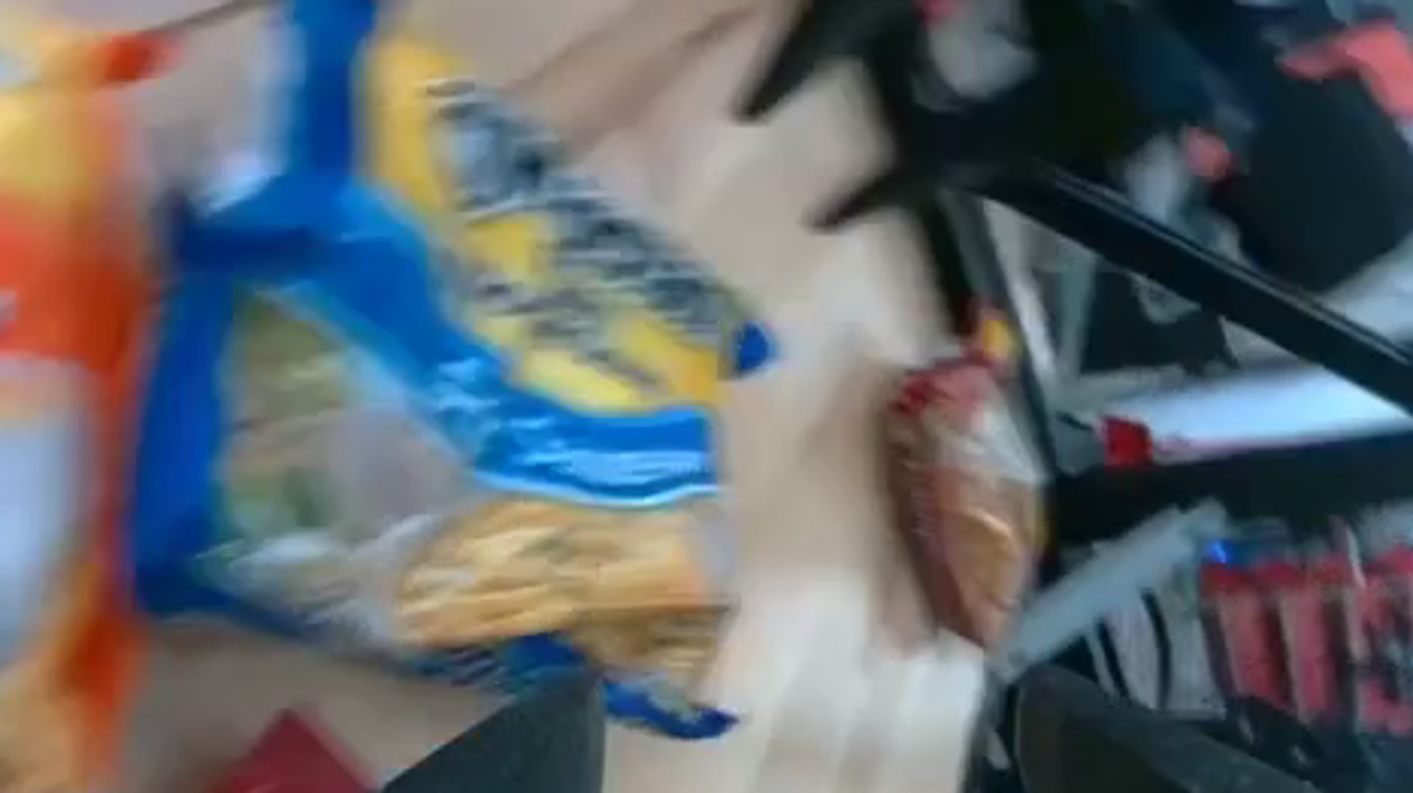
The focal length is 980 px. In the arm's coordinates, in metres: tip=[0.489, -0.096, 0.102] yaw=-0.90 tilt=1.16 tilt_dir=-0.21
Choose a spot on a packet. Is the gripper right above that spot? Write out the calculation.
Packet: pixel (431, 491)
Spot straight below the gripper: (297, 737)
Error right in the picture ≈ -0.002 m
Error up in the picture ≈ 0.035 m
Picture right, in the arm's axes = (cos(yaw), sin(yaw)) = (cos(-0.90), sin(-0.90)) = (0.622, -0.783)
Picture up, in the arm's axes = (-sin(yaw), cos(yaw)) = (0.783, 0.622)
Move = error right * picture right + error up * picture up = -0.002 * (0.622, -0.783) + 0.035 * (0.783, 0.622) = (0.026, 0.023) m
Target = tip + move = (0.489, -0.096) + (0.026, 0.023) = (0.515, -0.073) m
Distance to move = sqrt(0.026^2 + 0.023^2) = 0.035 m
Lined up (within 0.02 m)? 0.035 >= 0.02, so no
